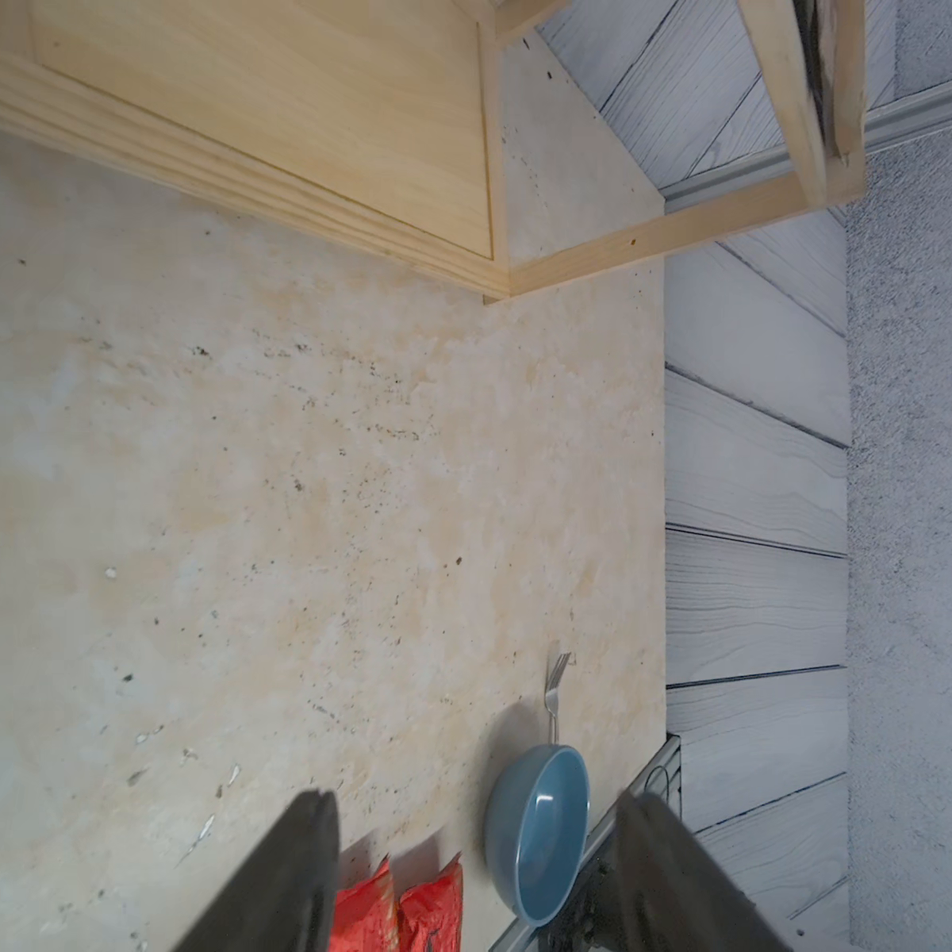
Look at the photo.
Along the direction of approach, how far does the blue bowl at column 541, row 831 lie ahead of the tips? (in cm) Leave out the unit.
21.0
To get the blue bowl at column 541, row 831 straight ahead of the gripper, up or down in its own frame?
down
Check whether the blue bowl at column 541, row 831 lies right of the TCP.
Yes.
